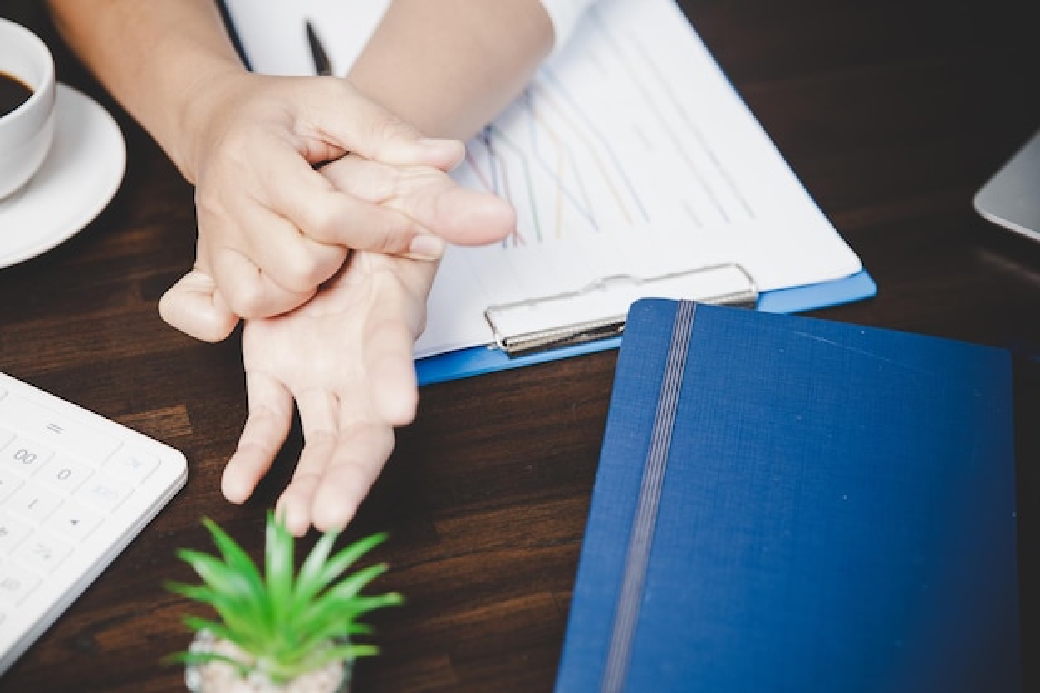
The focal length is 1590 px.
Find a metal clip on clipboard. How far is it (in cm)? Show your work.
Position in the image: (610, 306)
Endpoints: (494, 333), (750, 276)
Size in pixels = sqrt((750 - 494)^2 + (333 - 276)^2) = 262 px
Real size: about 12.0 cm
Distance from the camera = focal length * real size / size in pixels = 1590 * 12.0 / 262 = 72.8 cm
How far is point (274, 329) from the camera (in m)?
0.689
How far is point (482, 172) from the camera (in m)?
0.805
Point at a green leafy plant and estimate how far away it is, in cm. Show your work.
Position in the image: (283, 602)
Endpoints: (168, 587), (401, 602)
Size in pixels = sqrt((401 - 168)^2 + (602 - 587)^2) = 233 px
Real size: about 7.8 cm
Distance from the camera = focal length * real size / size in pixels = 1590 * 7.8 / 233 = 53.2 cm
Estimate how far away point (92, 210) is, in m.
0.739
